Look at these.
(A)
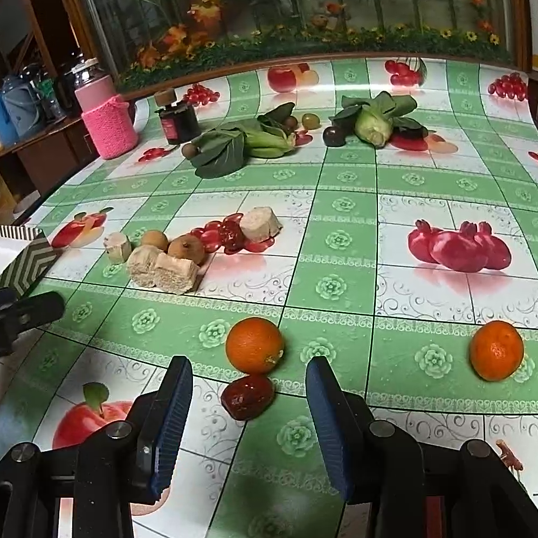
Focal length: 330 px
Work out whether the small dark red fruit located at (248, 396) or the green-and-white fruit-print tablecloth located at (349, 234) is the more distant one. The green-and-white fruit-print tablecloth
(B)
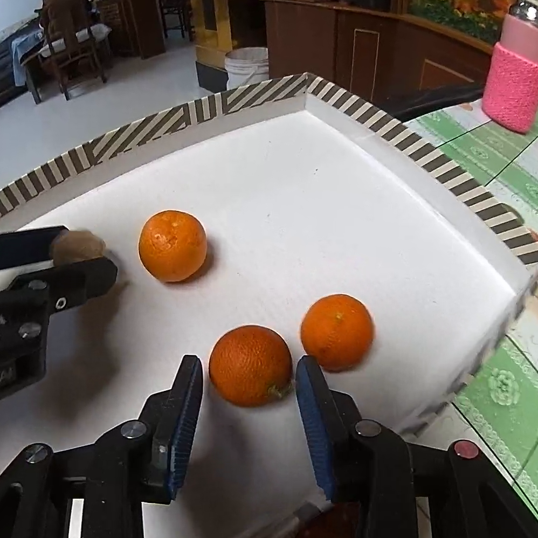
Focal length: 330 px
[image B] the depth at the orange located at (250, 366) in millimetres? 115 mm
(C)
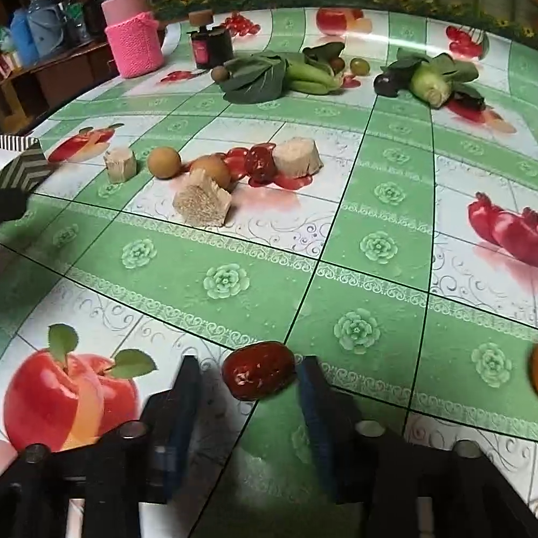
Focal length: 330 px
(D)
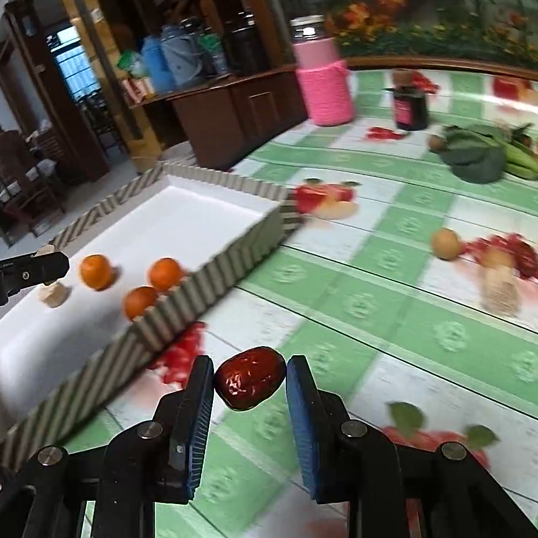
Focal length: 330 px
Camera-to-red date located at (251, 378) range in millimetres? 115 mm
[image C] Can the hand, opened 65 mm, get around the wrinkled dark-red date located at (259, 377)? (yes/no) Yes
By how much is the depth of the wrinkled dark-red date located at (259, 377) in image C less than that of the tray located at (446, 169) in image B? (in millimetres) 53 mm
